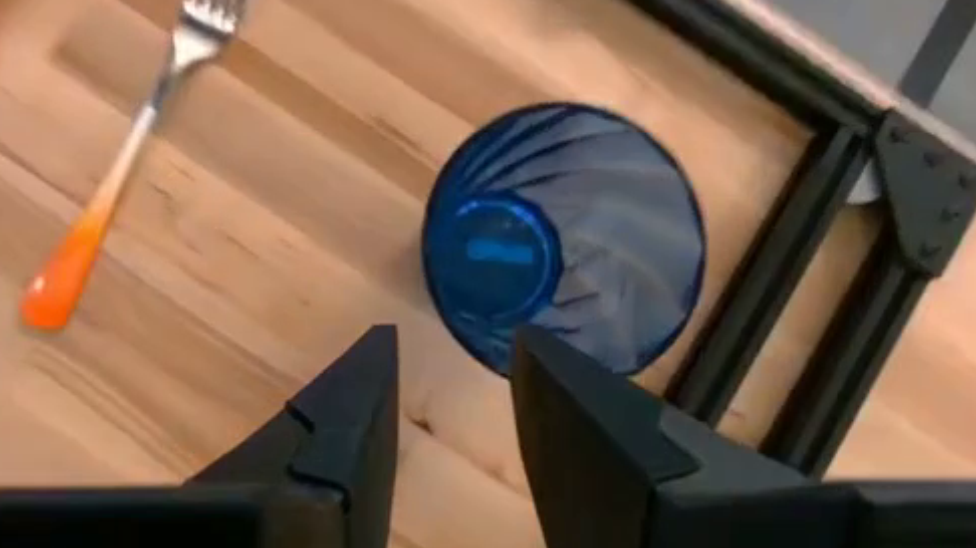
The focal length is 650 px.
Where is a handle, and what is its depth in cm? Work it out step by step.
Location: (55, 290)
Opposite edges: (36, 326), (150, 100)
Apparent span = sqrt((150 - 36)^2 + (326 - 100)^2) = 253 px
True span ≈ 11.5 cm
Depth = focal length * true span / apparent span = 650 * 11.5 / 253 = 29.5 cm
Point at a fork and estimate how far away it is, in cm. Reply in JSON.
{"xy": [211, 15], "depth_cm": 30.9}
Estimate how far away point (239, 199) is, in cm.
30.6
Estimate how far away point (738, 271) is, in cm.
32.2
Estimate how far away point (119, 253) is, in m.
0.30
